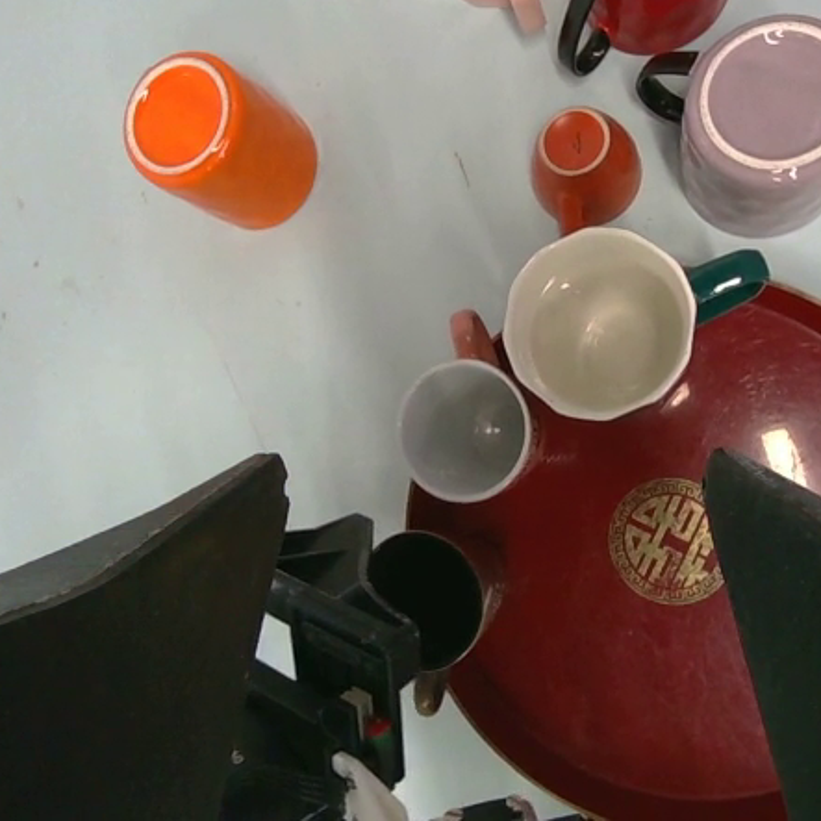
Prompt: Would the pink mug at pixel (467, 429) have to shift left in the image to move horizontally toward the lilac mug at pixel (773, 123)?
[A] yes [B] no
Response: B

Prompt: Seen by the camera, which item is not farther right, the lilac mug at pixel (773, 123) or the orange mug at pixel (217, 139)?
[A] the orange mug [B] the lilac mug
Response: A

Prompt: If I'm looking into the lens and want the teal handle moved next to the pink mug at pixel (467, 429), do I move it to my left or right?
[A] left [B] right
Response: B

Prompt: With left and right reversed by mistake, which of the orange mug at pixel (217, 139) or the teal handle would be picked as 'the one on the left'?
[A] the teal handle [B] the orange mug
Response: A

